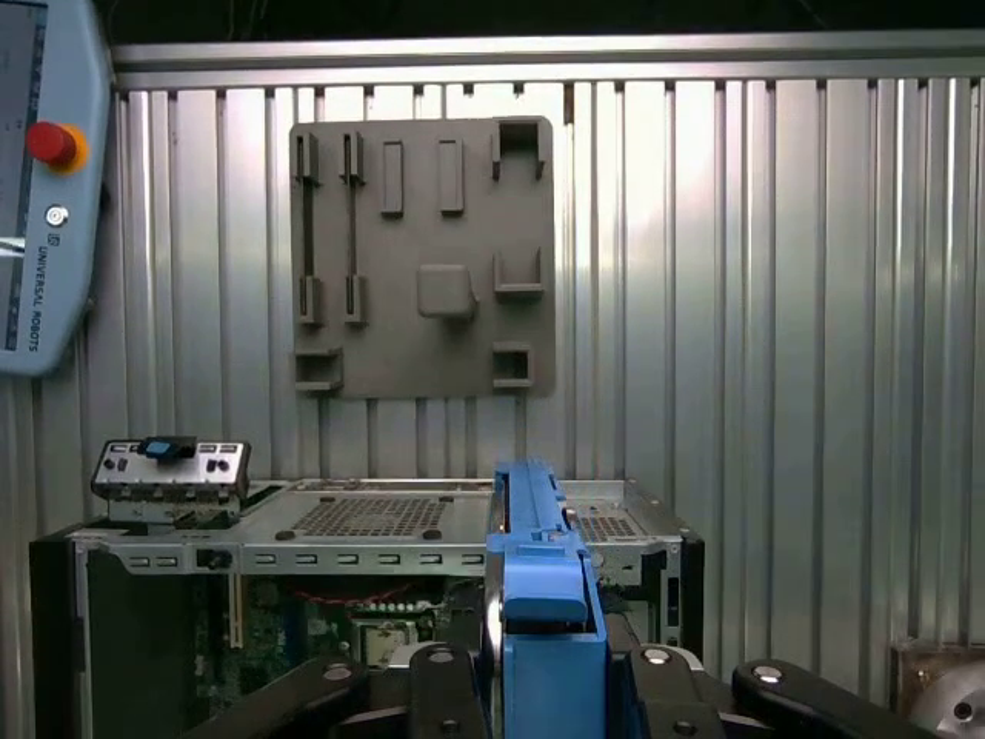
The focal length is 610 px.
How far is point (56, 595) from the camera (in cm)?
32.5
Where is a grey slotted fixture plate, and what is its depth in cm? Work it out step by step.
Position in the image: (422, 219)
Endpoints: (420, 120), (427, 395)
Apparent size = sqrt((427 - 420)^2 + (395 - 120)^2) = 275 px
Actual size: about 21.5 cm
Depth = focal length * actual size / apparent size = 610 * 21.5 / 275 = 47.7 cm
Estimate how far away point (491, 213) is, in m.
0.473
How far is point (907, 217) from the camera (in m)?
0.477
